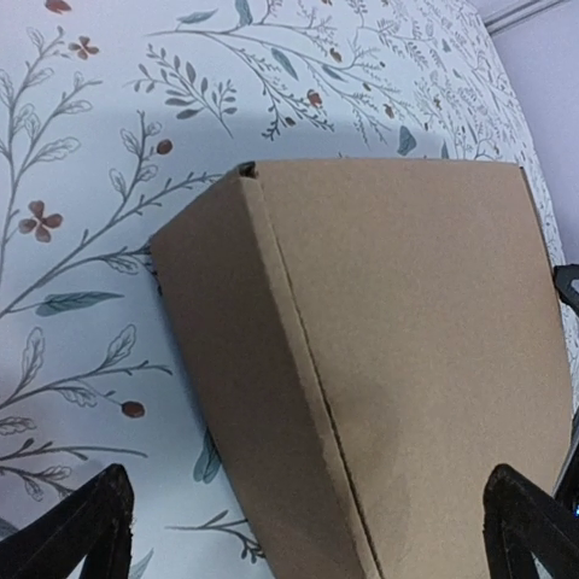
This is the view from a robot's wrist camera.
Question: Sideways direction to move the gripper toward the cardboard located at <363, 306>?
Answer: right

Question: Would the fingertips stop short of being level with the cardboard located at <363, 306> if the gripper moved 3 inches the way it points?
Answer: no

